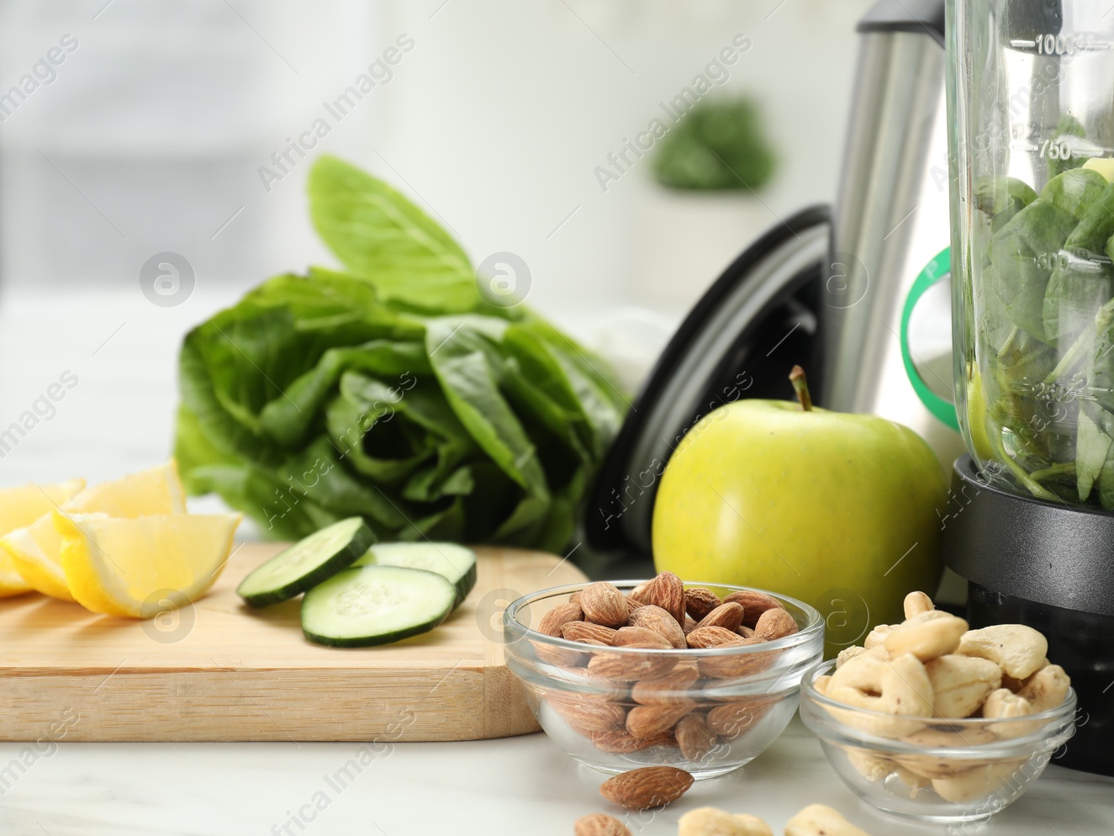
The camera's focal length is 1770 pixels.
the green apple est. width = 0.084 m.
depth reading for the green apple = 0.526 m.
closest to lens, the lemon wedge near <143, 558> or the green leafy vegetable near <393, 392> = The lemon wedge.
the glass bowl of almonds near <661, 670> depth value = 0.457 m.
the glass bowl of almonds near <661, 670> length estimate = 0.078 m.
